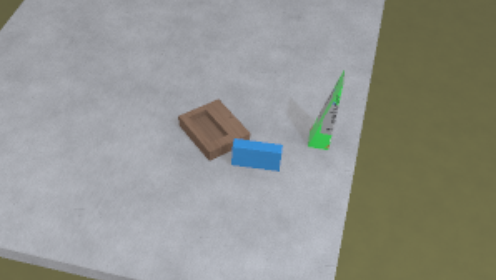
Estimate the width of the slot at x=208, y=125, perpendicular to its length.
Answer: 35 millimeters
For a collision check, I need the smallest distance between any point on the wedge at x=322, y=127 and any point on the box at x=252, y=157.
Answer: 64 millimeters
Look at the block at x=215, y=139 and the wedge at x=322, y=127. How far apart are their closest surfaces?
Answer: 101 millimeters
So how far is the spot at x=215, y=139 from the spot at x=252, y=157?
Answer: 83 millimeters
